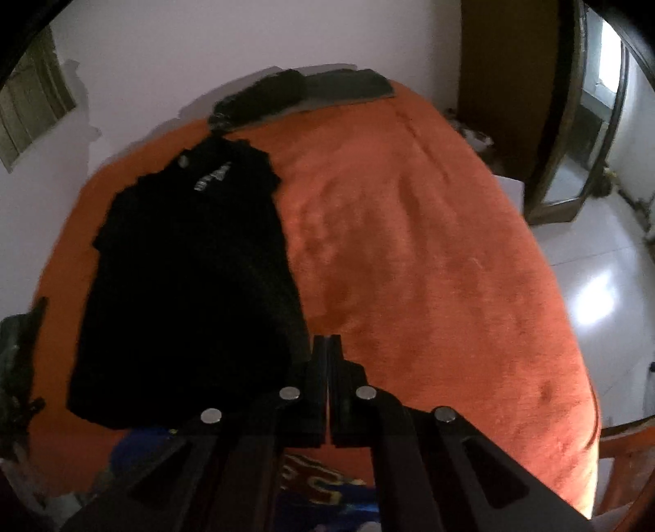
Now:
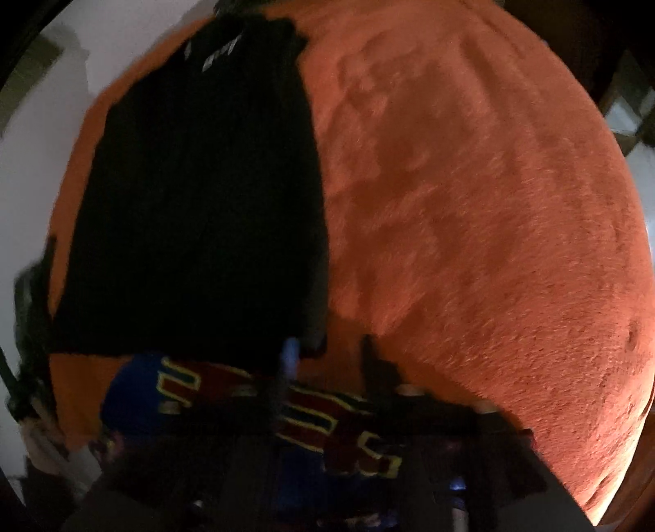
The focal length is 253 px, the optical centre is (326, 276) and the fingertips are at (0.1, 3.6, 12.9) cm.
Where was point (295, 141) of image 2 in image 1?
[270, 281]
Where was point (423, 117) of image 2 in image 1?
[358, 264]
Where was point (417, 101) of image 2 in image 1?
[355, 250]
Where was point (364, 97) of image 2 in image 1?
[318, 244]
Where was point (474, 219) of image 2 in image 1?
[387, 339]
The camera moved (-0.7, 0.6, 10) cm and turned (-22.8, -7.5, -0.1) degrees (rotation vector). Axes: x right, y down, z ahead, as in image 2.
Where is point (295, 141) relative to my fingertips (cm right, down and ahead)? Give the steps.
Match in image 1: (270, 281)
Lens distortion: too large to triangulate
Depth by eye ≈ 20.8 cm
Right of the camera ≈ -2.9 cm
Down from the camera ≈ -12.4 cm
From the fingertips = (right, down, depth) − fingertips = (-2.9, -12.4, 20.8) − (0.1, 3.6, 12.9) = (-3.0, -16.0, 7.9) cm
Is that point where the fingertips would close? no
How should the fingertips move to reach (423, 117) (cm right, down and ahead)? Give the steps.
Match in image 1: (358, 264)
Lens distortion: too large to triangulate
Depth by eye ≈ 18.0 cm
Right of the camera ≈ 8.6 cm
Down from the camera ≈ -14.1 cm
From the fingertips = (right, down, depth) − fingertips = (8.6, -14.1, 18.0) − (0.1, 3.6, 12.9) = (8.5, -17.7, 5.1) cm
Is that point where the fingertips would close? no
